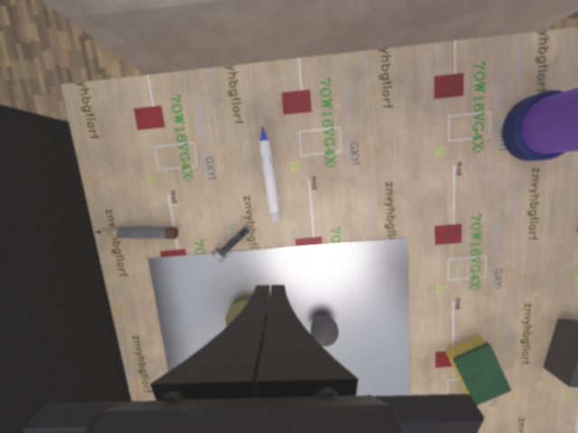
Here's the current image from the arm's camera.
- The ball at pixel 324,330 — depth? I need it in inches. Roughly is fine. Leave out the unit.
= 14
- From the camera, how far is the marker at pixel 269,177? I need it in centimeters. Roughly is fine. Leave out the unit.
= 34
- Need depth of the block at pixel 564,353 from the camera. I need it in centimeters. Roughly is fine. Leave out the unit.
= 37
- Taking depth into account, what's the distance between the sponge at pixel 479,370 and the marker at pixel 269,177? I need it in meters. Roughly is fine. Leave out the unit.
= 0.44
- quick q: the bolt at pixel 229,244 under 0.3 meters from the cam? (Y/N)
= N
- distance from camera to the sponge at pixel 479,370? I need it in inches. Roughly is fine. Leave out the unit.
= 15
